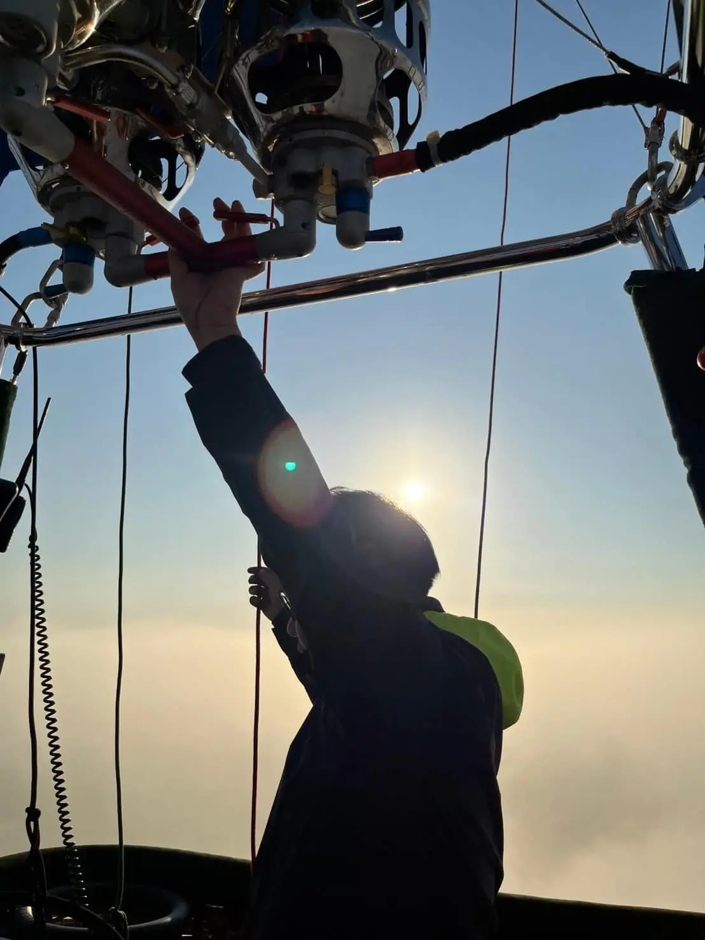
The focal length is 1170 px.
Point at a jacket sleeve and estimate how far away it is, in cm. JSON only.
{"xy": [303, 528], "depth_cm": 173.5}
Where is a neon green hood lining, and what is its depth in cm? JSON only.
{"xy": [494, 655], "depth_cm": 197.1}
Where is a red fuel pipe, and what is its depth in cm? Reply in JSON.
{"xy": [156, 217], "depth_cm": 174.3}
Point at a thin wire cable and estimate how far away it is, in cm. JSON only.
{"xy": [259, 632], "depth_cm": 262.7}
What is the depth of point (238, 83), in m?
1.806
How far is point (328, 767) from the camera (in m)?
1.756
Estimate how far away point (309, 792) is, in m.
1.756
